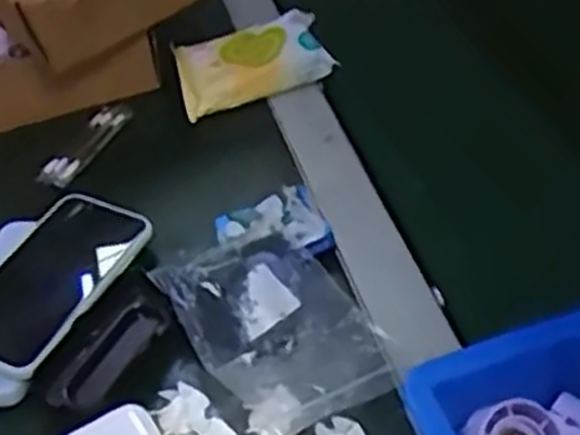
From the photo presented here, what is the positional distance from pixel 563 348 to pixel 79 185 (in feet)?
1.369

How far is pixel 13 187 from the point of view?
2.388 ft

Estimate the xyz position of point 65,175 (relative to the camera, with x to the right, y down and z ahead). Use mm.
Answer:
(-184, -35, 725)

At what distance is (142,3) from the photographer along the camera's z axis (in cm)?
73.3

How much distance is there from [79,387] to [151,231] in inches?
5.38

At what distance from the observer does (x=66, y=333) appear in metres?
0.578

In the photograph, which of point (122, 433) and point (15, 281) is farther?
point (15, 281)

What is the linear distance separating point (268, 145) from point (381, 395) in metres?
0.276

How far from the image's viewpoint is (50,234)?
649 millimetres

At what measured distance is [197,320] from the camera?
0.573 metres

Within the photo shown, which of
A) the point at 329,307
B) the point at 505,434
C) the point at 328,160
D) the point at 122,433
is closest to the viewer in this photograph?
the point at 505,434

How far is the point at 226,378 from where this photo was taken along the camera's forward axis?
556mm

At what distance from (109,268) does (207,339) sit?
0.328 ft

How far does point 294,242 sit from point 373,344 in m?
0.096

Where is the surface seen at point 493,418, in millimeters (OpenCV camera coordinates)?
(100, 99, 440)

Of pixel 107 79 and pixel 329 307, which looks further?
pixel 107 79

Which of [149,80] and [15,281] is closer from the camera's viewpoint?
[15,281]

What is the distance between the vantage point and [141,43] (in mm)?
774

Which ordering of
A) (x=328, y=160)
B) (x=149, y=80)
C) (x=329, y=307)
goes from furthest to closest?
(x=149, y=80)
(x=328, y=160)
(x=329, y=307)

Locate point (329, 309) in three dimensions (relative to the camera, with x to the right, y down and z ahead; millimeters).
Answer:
(27, 62, 594)

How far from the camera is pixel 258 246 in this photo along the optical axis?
0.619 metres

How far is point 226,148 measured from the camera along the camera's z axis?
0.756 metres
